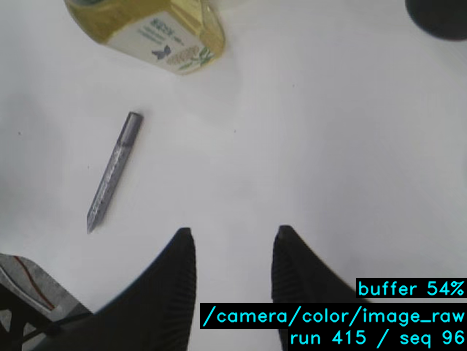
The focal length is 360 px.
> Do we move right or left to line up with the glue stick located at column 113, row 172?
left
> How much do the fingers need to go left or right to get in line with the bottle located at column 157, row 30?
4.3 cm left
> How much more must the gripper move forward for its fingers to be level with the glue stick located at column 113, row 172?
21.4 cm
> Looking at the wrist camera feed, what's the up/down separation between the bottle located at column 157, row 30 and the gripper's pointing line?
5.5 cm up
